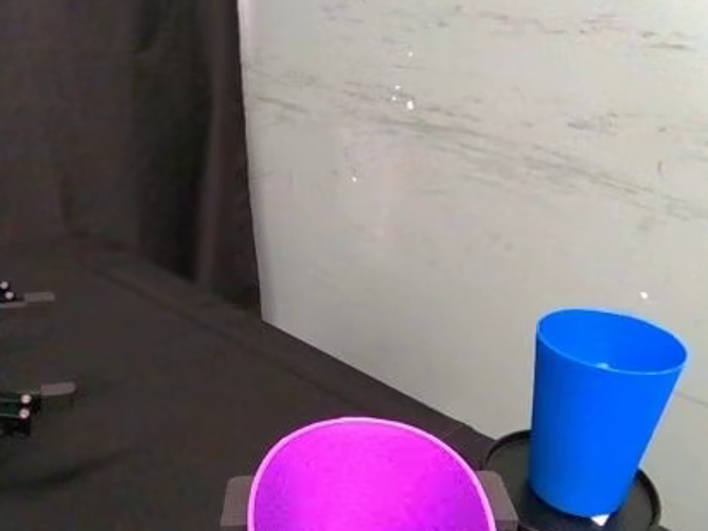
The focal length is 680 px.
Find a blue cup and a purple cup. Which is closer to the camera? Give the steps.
Blue cup: pixel (597, 415), depth ~ 28.1 cm
Purple cup: pixel (372, 528), depth ~ 16.7 cm
Comparison: 16.7 < 28.1
Closer: purple cup
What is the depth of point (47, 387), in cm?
38.4
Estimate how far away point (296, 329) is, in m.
1.113
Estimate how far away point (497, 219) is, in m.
0.776
